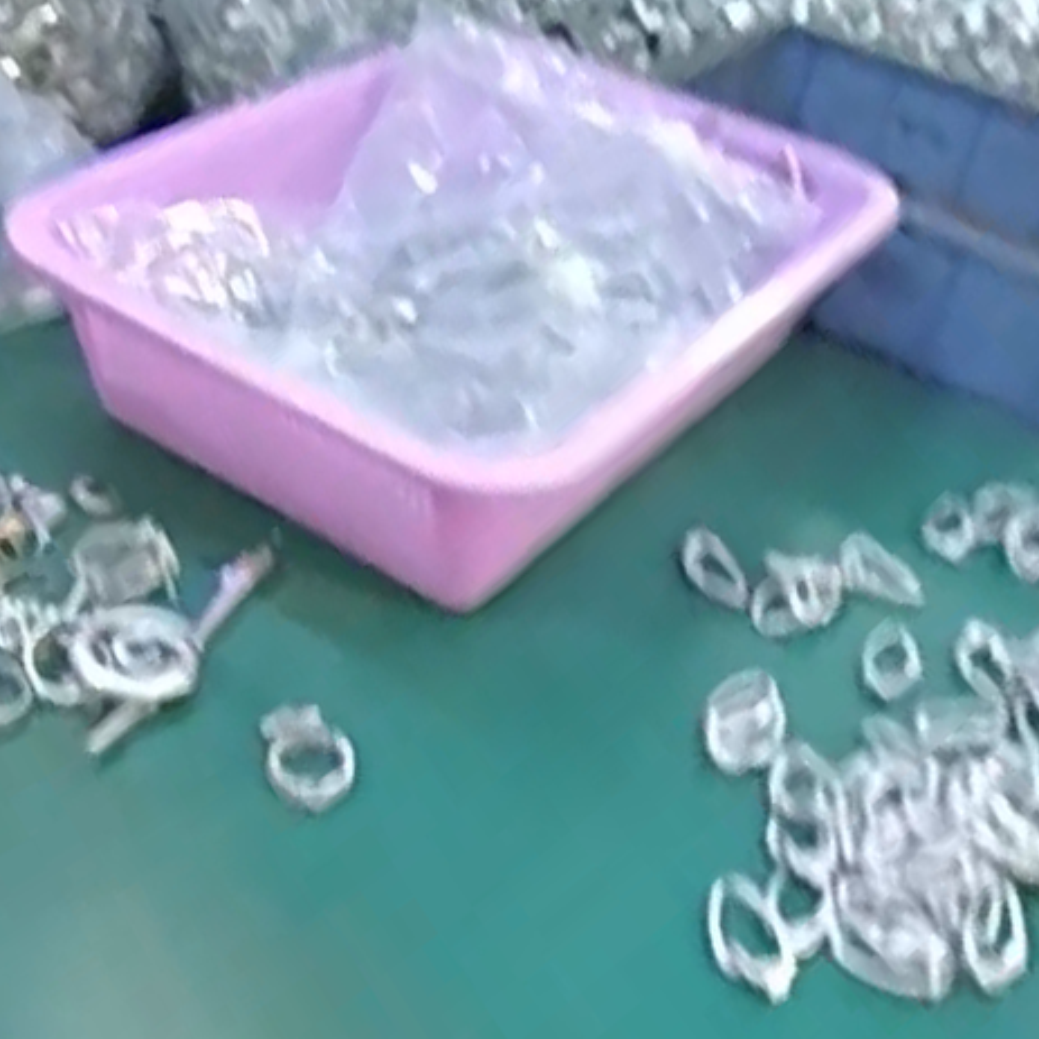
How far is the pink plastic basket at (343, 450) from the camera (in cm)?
59.9
